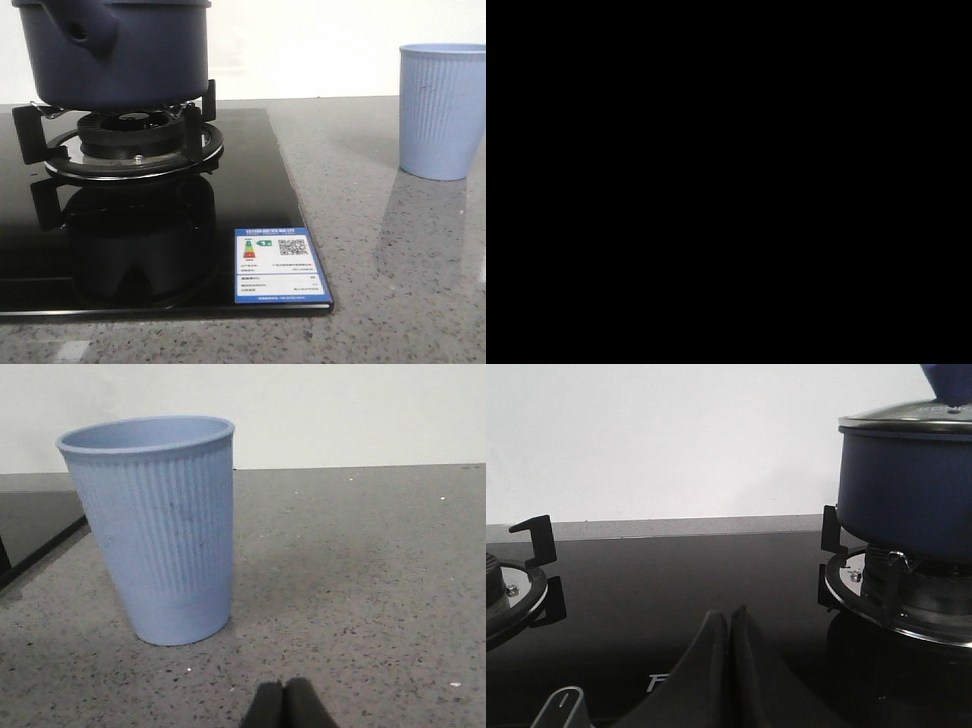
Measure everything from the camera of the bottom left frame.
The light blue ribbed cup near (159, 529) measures 6.7cm across.
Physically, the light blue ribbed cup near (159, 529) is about 12.0cm in length.
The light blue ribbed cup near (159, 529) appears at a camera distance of 21.5cm.
